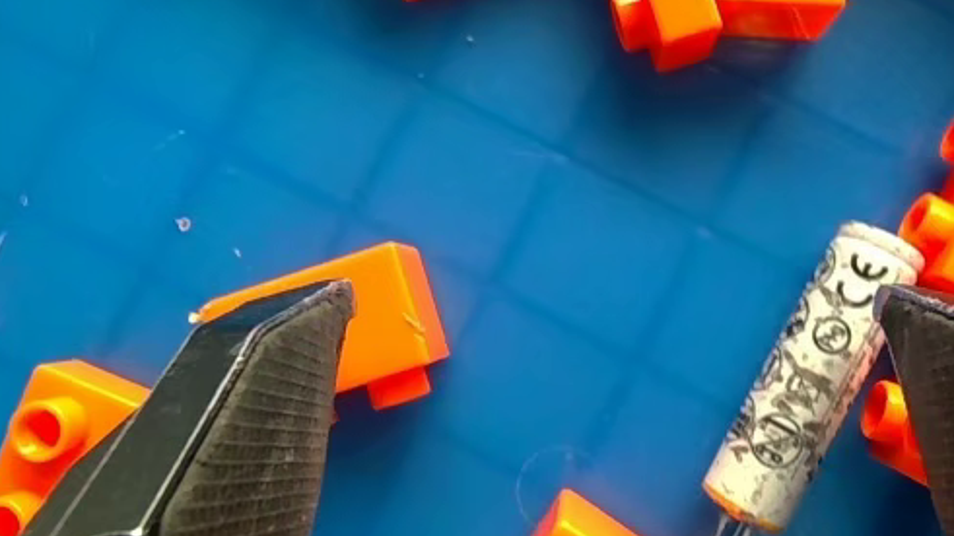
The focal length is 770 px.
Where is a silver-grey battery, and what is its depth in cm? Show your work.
Pixel: (770, 455)
Opposite edges: (736, 517), (888, 234)
Apparent size = √((888 - 736)² + (517 - 234)²) = 321 px
Physical size ≈ 5.1 cm
Distance from the camera = focal length × physical size / apparent size = 770 × 5.1 / 321 = 12.2 cm
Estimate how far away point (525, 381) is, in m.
0.134
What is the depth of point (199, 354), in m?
0.074
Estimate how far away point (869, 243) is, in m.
0.121
